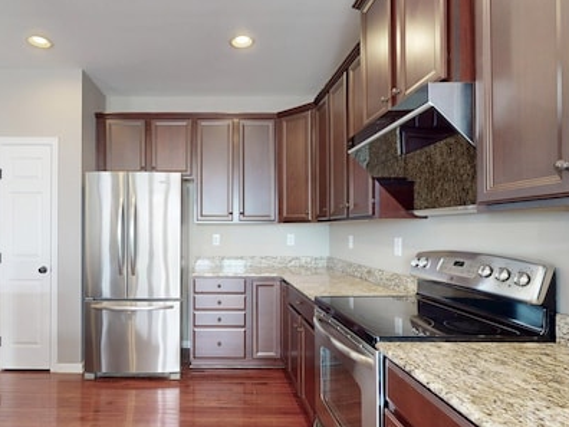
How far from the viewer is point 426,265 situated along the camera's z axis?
2.22 meters

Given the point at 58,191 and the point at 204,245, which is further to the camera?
the point at 204,245

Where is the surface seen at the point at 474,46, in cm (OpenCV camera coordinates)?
(60, -54, 145)

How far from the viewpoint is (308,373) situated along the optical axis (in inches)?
100

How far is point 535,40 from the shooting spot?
1201 millimetres

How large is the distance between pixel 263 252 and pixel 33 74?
2.69 meters

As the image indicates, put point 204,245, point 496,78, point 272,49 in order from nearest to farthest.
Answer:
point 496,78
point 272,49
point 204,245

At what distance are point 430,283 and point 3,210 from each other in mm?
3301

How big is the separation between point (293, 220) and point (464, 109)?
8.08 feet

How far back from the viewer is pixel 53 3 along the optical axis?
225 centimetres

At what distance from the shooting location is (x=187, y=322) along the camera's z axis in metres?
3.99

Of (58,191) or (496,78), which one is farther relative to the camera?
(58,191)

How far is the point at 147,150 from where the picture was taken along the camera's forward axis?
3727 millimetres

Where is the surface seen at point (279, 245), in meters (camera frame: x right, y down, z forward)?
(-0.08, 0.33, 4.22)

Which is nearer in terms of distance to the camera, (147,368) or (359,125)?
(359,125)

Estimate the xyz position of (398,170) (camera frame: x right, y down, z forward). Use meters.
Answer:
(0.60, -0.23, 2.36)

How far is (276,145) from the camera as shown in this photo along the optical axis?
393 centimetres

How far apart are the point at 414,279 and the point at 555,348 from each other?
109cm

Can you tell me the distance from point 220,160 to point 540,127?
9.80 feet

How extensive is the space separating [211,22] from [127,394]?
2722 millimetres

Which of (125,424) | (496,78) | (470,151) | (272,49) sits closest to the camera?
(496,78)

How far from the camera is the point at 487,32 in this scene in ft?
4.53

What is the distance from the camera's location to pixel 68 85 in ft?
10.7
